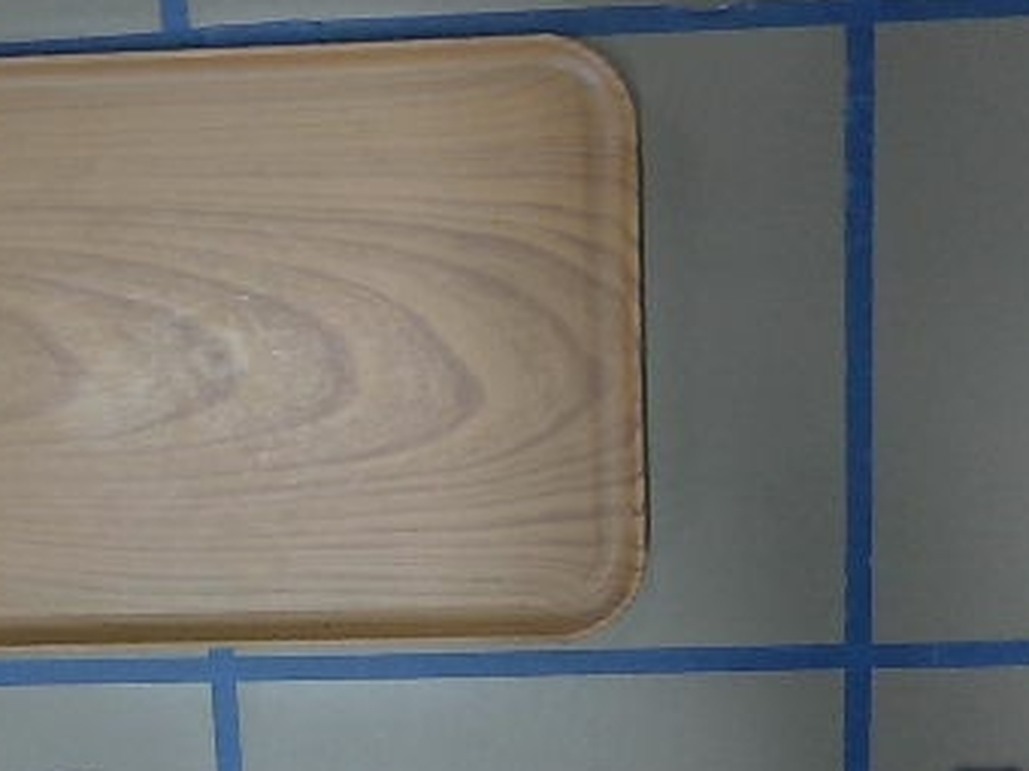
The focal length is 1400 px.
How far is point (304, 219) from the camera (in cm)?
51.5
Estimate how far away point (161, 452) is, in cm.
53.2
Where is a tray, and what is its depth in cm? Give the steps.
Pixel: (201, 346)
Opposite edges: (205, 54), (229, 640)
Apparent size = √((229 - 205)² + (640 - 54)²) = 586 px
True size ≈ 22.3 cm
Depth = focal length · true size / apparent size = 1400 · 22.3 / 586 = 53.3 cm
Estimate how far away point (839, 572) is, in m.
0.528
